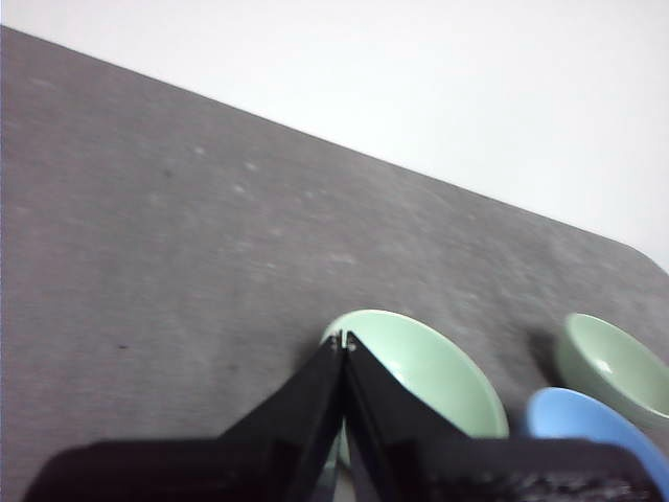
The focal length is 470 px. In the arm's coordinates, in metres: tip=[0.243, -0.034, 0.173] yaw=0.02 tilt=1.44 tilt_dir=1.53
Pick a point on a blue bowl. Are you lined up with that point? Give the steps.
Blue bowl: at (592, 429)
Where the gripper would land if it went straight down: below the image
Offset right in the image ≈ 0.288 m
Offset up in the image ≈ 0.176 m
Image right, in the arm's axes = (cos(yaw), sin(yaw)) = (cos(0.02), sin(0.02)) = (1.000, 0.020)
Image up, in the arm's axes = (-sin(yaw), cos(yaw)) = (-0.020, 1.000)
Move = offset right × image right + offset up × image up = 0.288 × (1.000, 0.020) + 0.176 × (-0.020, 1.000) = (0.284, 0.182) m
New position = tip + move = (0.243, -0.034) + (0.284, 0.182) = (0.527, 0.148) m
Distance to move = √(0.284² + 0.182²) = 0.337 m
Lined up (within 0.02 m)? 0.337 ≥ 0.02, so no
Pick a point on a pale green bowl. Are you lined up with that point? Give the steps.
Pale green bowl: at (429, 377)
Where the gripper would land if it went straight down: below the image
Offset right in the image ≈ 0.136 m
Offset up in the image ≈ 0.178 m
Image right, in the arm's axes = (cos(yaw), sin(yaw)) = (cos(0.02), sin(0.02)) = (1.000, 0.020)
Image up, in the arm's axes = (-sin(yaw), cos(yaw)) = (-0.020, 1.000)
Move = offset right × image right + offset up × image up = 0.136 × (1.000, 0.020) + 0.178 × (-0.020, 1.000) = (0.132, 0.181) m
New position = tip + move = (0.243, -0.034) + (0.132, 0.181) = (0.375, 0.147) m
Distance to move = √(0.132² + 0.181²) = 0.224 m
Lined up (within 0.02 m)? 0.224 ≥ 0.02, so no
